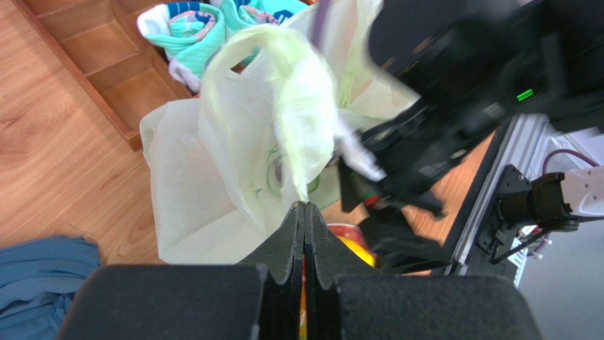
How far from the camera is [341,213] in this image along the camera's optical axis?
0.463m

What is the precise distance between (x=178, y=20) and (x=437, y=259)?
1.230 feet

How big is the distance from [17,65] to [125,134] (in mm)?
168

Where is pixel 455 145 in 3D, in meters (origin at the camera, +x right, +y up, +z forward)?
(0.102, 0.019, 0.208)

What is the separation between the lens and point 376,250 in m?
0.197

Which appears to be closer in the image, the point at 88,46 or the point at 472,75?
the point at 472,75

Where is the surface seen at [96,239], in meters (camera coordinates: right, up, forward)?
(-0.242, -0.076, 0.349)

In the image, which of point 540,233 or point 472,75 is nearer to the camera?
point 472,75

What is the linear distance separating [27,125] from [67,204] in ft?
0.345

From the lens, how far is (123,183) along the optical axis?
37.3cm

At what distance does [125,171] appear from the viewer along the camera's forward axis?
1.238 feet

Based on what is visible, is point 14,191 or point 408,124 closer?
point 408,124

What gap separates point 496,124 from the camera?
0.637ft

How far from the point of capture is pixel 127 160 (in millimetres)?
381

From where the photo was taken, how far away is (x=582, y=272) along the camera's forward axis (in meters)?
0.615

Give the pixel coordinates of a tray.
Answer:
(106, 64)

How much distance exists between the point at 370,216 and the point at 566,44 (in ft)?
0.459

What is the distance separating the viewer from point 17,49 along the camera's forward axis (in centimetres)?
37.0
